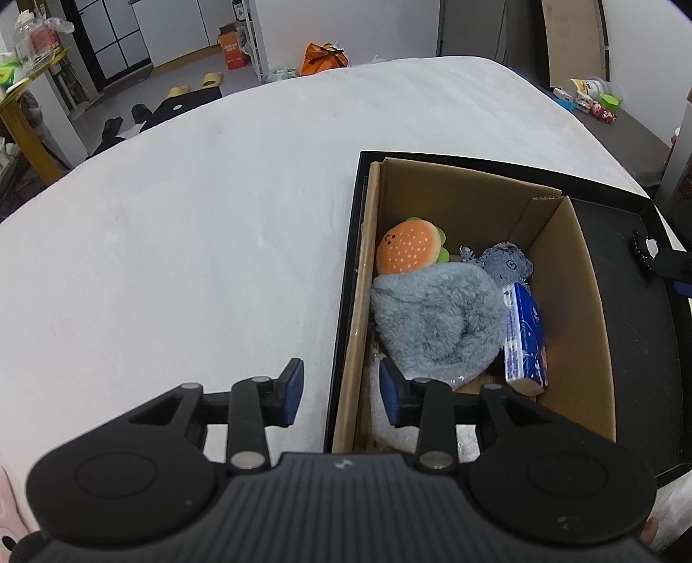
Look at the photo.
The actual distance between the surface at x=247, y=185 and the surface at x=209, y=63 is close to 219.2 centimetres.
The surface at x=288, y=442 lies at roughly 22.2 centimetres from the camera.
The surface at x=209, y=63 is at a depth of 174.5 centimetres.
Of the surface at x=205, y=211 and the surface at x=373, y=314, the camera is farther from the surface at x=205, y=211.
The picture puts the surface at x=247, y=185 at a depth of 36.3 centimetres.
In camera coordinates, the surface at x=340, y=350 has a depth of 24.3 centimetres.
